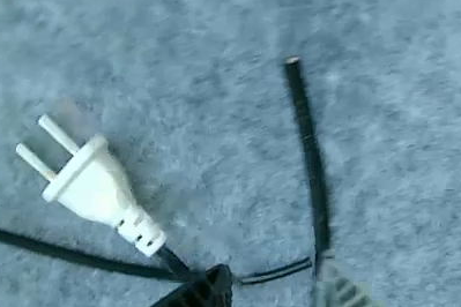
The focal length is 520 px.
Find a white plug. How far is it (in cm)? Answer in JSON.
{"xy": [93, 187], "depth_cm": 16.0}
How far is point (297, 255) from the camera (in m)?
0.180
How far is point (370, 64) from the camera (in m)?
0.152
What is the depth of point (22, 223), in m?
0.181
